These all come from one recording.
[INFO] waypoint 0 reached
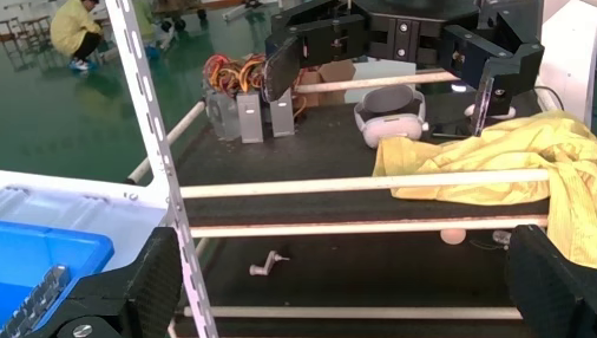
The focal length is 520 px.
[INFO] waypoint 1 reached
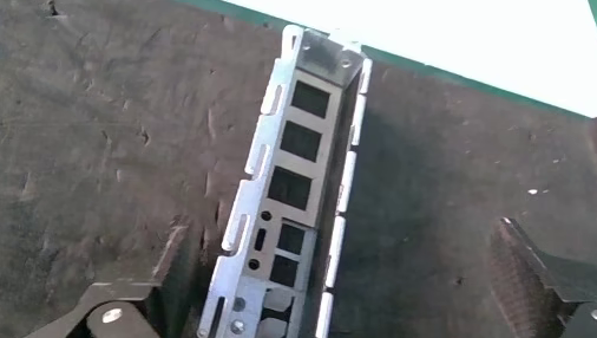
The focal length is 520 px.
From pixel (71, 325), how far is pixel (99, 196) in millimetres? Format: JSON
{"value_mm": 61}
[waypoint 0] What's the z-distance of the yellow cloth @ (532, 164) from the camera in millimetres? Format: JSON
{"value_mm": 1063}
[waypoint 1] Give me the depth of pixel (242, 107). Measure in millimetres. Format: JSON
{"value_mm": 189}
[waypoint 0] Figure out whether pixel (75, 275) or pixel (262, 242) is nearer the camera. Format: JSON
{"value": "pixel (75, 275)"}
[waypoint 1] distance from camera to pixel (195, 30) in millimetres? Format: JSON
{"value_mm": 197}
